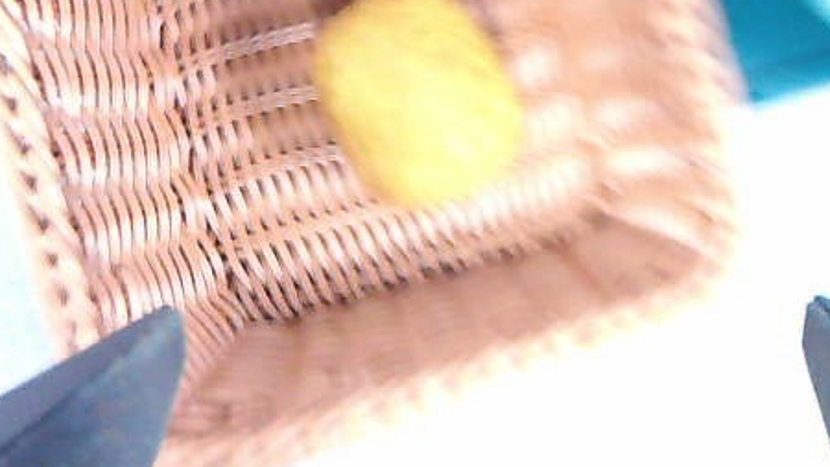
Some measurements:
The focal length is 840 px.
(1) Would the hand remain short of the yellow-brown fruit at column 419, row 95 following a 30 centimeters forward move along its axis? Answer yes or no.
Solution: No
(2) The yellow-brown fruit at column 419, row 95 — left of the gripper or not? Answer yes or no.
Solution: Yes
